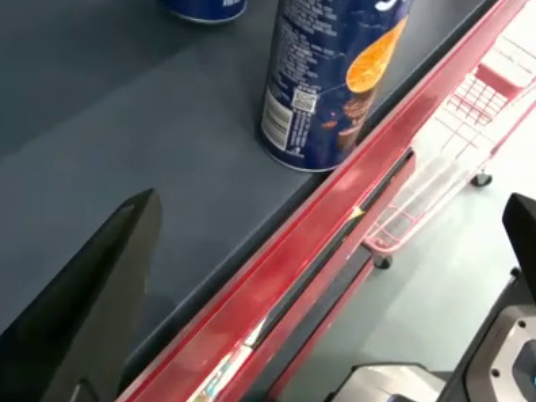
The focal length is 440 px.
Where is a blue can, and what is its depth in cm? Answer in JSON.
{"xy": [330, 69], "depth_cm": 21.7}
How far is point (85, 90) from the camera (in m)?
0.284
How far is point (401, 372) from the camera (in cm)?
99.5
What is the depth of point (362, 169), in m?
0.305
